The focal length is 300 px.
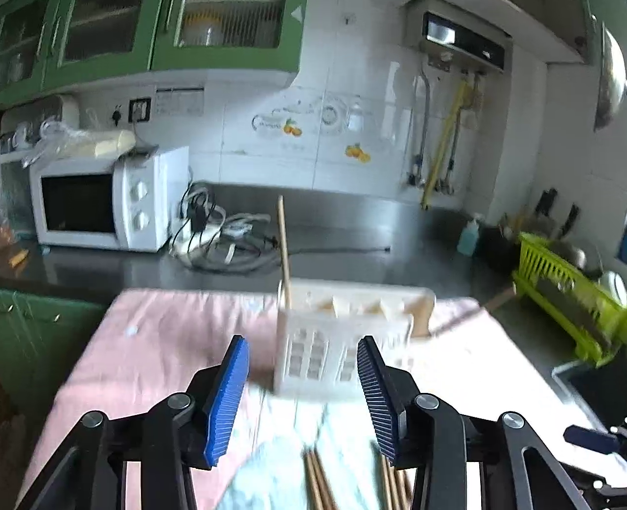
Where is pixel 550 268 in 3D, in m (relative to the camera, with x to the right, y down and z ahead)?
(0.647, 0.029, 0.632)

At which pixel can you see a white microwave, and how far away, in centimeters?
(104, 205), 61.9 centimeters

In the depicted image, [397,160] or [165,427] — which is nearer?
[165,427]

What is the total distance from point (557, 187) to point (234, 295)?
3.901 feet

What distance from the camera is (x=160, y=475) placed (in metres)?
0.04

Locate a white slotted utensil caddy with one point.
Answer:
(344,342)

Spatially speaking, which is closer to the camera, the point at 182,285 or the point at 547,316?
the point at 182,285

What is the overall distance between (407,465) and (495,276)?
1023 mm

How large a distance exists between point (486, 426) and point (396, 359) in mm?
286

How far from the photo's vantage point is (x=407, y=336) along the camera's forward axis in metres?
0.32

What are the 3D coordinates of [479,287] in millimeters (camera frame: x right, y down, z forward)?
(492, 92, 790)

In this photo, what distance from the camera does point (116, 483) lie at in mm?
45

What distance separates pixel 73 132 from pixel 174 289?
54.8 centimetres

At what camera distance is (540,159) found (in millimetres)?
930

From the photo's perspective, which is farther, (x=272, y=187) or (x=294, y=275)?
(x=272, y=187)

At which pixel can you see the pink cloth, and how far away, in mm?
[163,342], 407 mm

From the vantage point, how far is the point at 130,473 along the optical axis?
207mm

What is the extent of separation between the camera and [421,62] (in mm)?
904

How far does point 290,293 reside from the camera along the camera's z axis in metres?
0.34

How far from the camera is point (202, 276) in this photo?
0.65 m

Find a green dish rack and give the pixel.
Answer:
[579, 303]
